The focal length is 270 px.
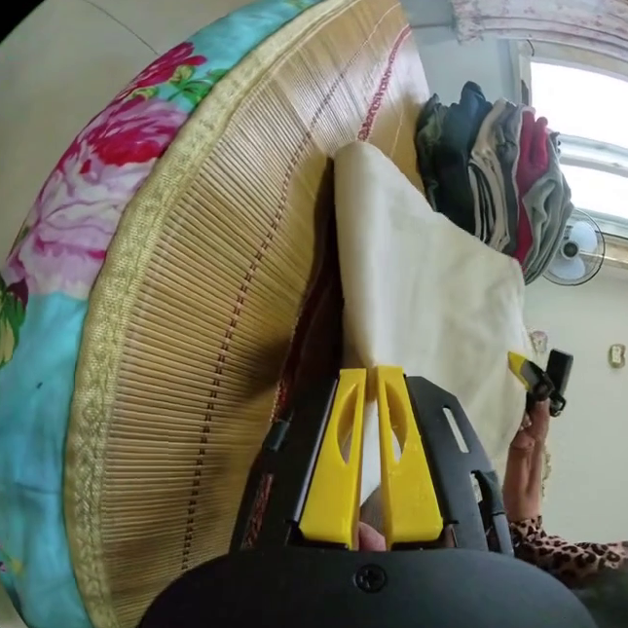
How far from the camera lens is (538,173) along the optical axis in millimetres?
381

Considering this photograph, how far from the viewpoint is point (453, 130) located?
452 millimetres

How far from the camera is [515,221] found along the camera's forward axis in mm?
493

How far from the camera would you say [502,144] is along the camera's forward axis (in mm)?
407

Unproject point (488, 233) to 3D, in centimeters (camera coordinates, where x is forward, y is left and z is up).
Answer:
(56.8, -40.5, 21.4)

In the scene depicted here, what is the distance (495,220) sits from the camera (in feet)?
1.726

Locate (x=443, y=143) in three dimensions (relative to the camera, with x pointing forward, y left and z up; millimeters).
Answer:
(460, -237, 353)

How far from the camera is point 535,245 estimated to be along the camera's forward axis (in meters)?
0.492

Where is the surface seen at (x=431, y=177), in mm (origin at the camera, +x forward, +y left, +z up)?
(517, -233, 299)

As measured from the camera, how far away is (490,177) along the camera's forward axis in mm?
452

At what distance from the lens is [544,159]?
368mm

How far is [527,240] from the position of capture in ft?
1.638
